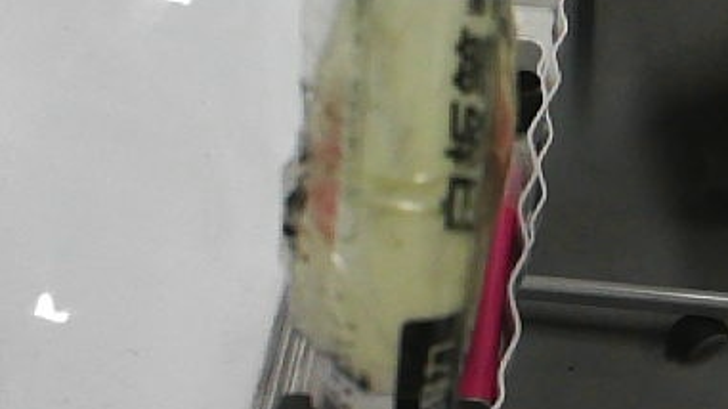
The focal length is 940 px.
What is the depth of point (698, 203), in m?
1.20
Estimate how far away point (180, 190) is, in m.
0.23
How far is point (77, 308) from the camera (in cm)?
20.5
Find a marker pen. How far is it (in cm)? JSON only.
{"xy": [402, 96], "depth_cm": 8.7}
